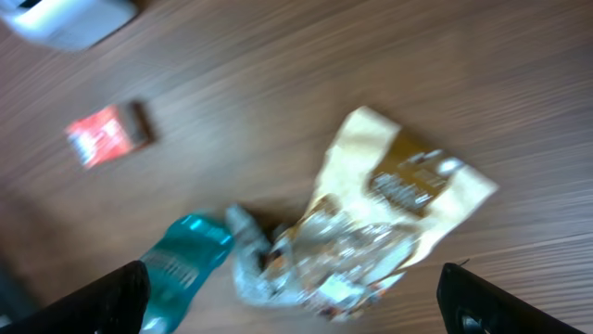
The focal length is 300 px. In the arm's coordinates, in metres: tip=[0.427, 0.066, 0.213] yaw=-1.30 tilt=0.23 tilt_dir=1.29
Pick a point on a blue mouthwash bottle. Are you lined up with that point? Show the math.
Blue mouthwash bottle: pixel (192, 250)
Where the gripper would land: (337, 141)
Error right in the picture ≈ -0.144 m
Error up in the picture ≈ -0.118 m
Picture right, in the arm's axes = (cos(yaw), sin(yaw)) = (cos(-1.30), sin(-1.30)) = (0.267, -0.964)
Picture up, in the arm's axes = (-sin(yaw), cos(yaw)) = (0.964, 0.267)
Move = error right × picture right + error up × picture up = -0.144 × (0.267, -0.964) + (-0.118) × (0.964, 0.267) = (-0.152, 0.107) m
Goal = tip + move = (0.427, 0.066) + (-0.152, 0.107) = (0.275, 0.173) m
Distance to move = √((-0.152)² + 0.107²) = 0.186 m
Lined up (within 0.02 m)? 0.186 ≥ 0.02, so no
